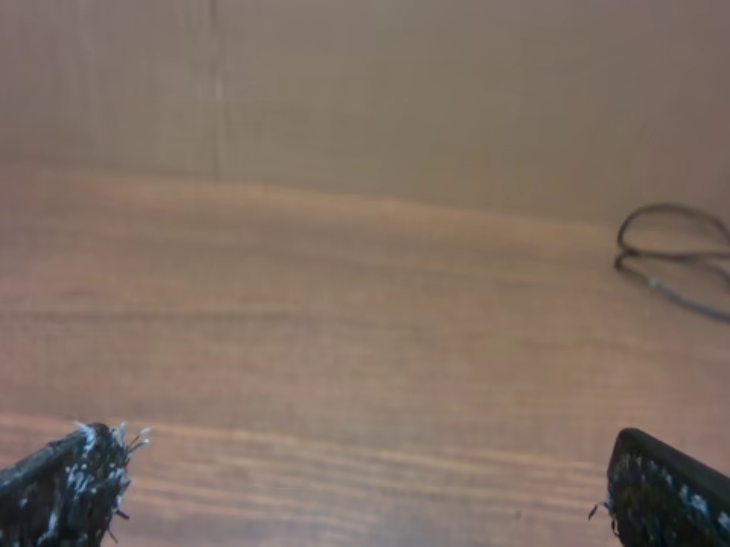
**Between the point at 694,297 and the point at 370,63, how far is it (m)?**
0.42 metres.

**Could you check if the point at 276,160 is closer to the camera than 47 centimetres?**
No.

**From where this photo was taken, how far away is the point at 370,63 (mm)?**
541 millimetres.

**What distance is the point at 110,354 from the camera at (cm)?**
34 centimetres.

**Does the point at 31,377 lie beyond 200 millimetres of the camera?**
Yes.

